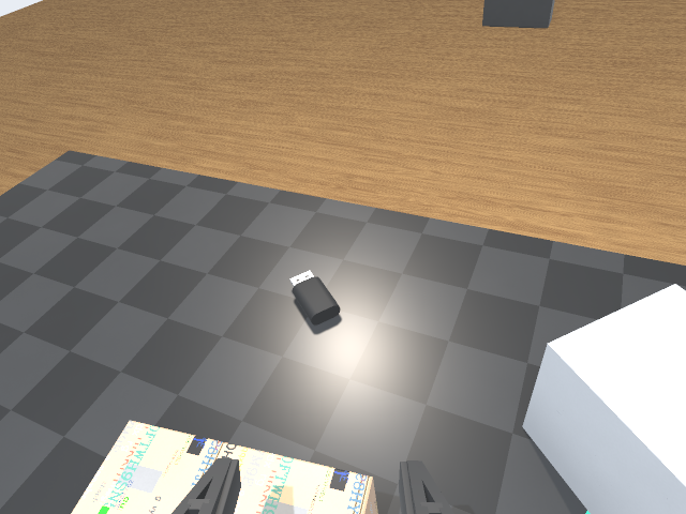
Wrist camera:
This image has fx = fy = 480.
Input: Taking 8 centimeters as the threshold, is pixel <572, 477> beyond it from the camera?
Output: yes
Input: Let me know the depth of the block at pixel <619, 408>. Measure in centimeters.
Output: 16.0 centimeters
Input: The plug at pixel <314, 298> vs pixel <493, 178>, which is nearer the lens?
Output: the plug at pixel <314, 298>
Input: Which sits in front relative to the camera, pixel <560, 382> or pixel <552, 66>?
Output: pixel <560, 382>
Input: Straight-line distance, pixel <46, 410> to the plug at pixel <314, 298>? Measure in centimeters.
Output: 15.6 centimeters
